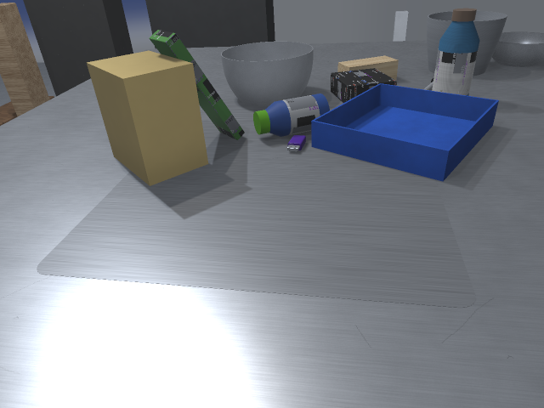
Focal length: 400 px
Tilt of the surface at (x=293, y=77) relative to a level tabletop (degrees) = 80
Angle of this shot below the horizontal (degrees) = 32
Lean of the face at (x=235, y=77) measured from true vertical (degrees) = 9
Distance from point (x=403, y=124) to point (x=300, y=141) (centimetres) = 15
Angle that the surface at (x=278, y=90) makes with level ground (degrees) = 70
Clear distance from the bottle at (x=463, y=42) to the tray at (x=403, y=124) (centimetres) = 5
